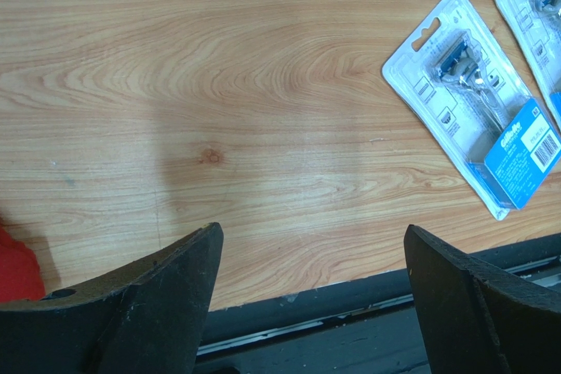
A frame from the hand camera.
How far is the red cloth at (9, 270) laterally from where the fingertips are? Report lengths in mm.
Answer:
left: 170
Tell me the distance from the viewpoint to the red cloth. Report lengths in mm.
Answer:
186
